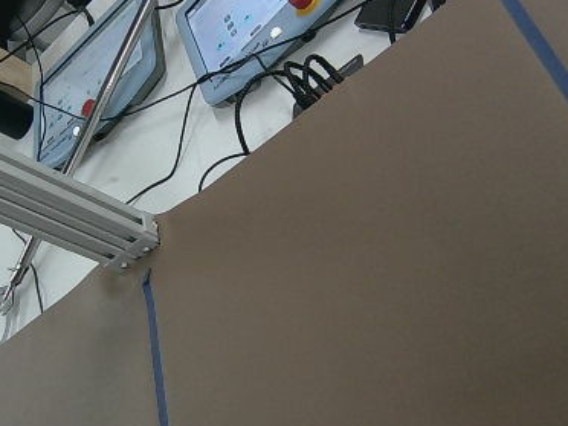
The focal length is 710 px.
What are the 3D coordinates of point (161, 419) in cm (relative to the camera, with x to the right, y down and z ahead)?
(-10.5, 17.7, 60.0)

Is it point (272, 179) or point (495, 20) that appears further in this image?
point (272, 179)

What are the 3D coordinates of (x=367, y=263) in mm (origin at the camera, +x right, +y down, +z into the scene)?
(60, 37, 522)

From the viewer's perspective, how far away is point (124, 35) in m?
1.061

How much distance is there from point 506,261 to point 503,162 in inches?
2.72

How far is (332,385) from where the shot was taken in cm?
50.3

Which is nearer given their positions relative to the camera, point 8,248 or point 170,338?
point 170,338

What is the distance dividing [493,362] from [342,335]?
0.371 ft

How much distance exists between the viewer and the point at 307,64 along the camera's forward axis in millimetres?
671

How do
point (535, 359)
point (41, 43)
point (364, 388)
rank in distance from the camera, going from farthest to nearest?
point (41, 43)
point (364, 388)
point (535, 359)

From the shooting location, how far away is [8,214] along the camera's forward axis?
1.968ft

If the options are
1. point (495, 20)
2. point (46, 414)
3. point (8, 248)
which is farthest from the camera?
point (8, 248)

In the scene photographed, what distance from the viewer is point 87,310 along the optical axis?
0.728 m

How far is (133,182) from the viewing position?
3.131ft

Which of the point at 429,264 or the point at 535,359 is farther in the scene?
the point at 429,264

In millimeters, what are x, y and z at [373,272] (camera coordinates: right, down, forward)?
(63, 43, 515)

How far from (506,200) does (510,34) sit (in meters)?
0.127

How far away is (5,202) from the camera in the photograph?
1.932ft

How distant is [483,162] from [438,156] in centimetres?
3.5

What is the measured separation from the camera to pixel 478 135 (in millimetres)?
501

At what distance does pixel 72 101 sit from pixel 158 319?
57.7cm

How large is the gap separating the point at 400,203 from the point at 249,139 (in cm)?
33.7

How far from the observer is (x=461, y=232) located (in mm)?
482
